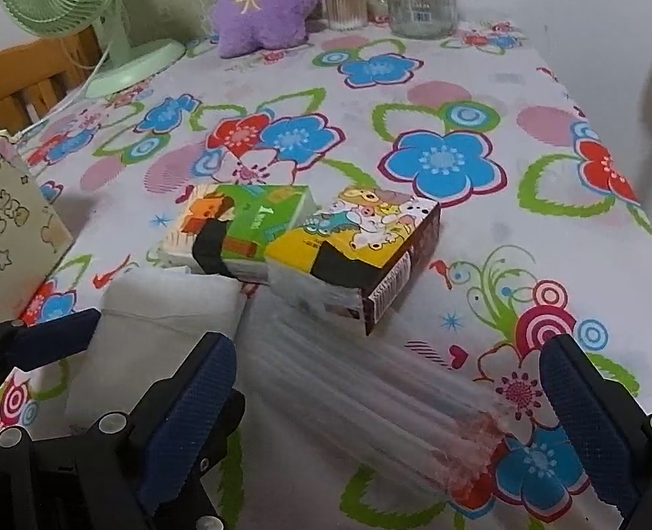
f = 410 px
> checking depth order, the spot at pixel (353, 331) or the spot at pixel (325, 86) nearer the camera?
spot at pixel (353, 331)
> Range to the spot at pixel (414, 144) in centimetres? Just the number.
26.6
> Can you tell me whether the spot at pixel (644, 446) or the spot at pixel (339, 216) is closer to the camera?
spot at pixel (644, 446)
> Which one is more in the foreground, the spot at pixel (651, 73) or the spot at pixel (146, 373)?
spot at pixel (146, 373)
